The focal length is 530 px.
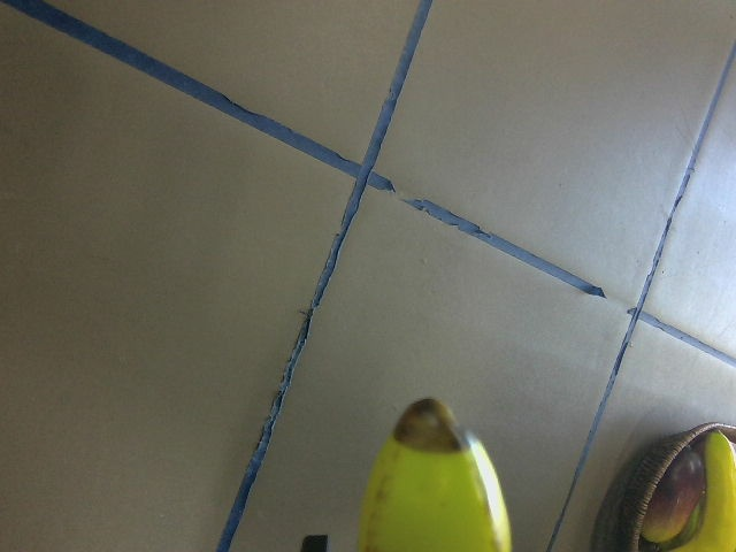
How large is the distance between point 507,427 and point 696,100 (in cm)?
41.8

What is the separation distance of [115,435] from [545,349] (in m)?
0.393

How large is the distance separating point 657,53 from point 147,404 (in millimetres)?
570

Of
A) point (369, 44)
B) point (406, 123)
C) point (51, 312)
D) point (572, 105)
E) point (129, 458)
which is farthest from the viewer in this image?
point (572, 105)

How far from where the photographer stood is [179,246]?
33.4 centimetres

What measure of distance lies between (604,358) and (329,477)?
1.123 feet

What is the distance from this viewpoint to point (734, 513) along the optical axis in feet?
2.041

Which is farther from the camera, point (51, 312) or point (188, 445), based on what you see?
point (188, 445)

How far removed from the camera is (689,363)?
69.1cm

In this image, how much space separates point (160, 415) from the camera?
348 millimetres

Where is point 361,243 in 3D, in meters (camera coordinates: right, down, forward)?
(-0.005, -0.027, 0.402)

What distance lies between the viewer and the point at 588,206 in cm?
53.0

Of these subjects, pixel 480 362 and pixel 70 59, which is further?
pixel 480 362

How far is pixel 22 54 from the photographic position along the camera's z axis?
275 millimetres

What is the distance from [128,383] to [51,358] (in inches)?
1.82

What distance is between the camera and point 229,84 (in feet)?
1.087

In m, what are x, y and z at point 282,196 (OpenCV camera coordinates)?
(-0.058, -0.056, 0.363)

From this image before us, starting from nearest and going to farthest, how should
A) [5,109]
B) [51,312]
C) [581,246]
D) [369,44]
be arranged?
[5,109]
[51,312]
[369,44]
[581,246]

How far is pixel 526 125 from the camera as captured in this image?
0.467 meters

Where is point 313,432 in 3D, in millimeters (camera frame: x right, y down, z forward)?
(-42, 119, 412)

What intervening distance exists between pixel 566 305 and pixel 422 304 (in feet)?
0.600

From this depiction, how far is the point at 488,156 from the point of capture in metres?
0.451

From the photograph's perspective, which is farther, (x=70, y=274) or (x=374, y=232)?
(x=374, y=232)
